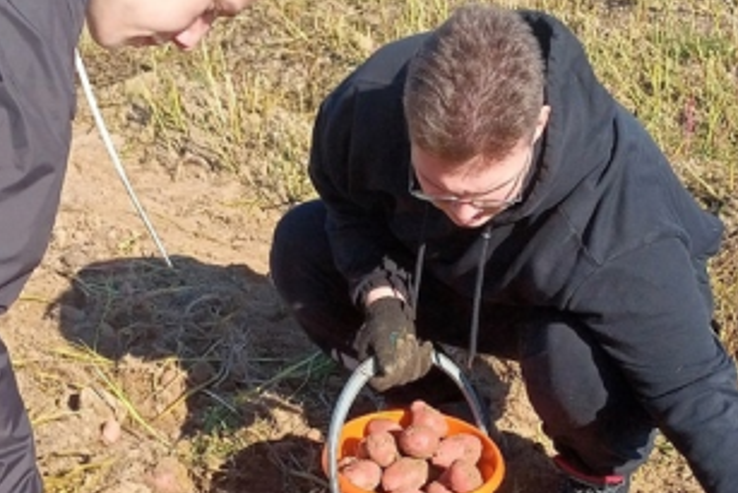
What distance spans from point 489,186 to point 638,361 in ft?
1.47

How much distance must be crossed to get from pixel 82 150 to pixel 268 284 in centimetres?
104

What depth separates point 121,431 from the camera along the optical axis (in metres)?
2.96

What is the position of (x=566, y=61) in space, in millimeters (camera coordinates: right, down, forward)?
(338, -318, 2209)

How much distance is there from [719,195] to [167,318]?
5.24 ft

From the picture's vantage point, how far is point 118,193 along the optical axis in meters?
3.94

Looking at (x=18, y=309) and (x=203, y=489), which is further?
(x=18, y=309)

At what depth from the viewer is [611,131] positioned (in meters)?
2.31

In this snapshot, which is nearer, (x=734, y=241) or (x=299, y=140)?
(x=734, y=241)

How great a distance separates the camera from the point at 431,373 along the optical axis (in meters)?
3.02

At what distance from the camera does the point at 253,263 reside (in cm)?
363

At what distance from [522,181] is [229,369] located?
1170 millimetres

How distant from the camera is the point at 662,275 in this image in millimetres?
2273

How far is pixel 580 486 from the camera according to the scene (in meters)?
2.64

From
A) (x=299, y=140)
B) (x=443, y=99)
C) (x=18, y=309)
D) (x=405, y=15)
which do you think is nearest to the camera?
(x=443, y=99)

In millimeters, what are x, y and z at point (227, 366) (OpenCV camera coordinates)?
(-345, 291, 3123)

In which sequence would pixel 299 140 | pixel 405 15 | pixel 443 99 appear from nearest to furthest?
pixel 443 99, pixel 299 140, pixel 405 15

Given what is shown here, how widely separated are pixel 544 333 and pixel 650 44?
94.8 inches

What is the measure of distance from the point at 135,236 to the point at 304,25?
1.60 m

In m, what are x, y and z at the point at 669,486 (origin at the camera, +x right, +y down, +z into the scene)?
(0.66, 0.53, 2.89)

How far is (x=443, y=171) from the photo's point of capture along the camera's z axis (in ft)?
6.81

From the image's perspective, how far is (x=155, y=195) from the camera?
3.97 m
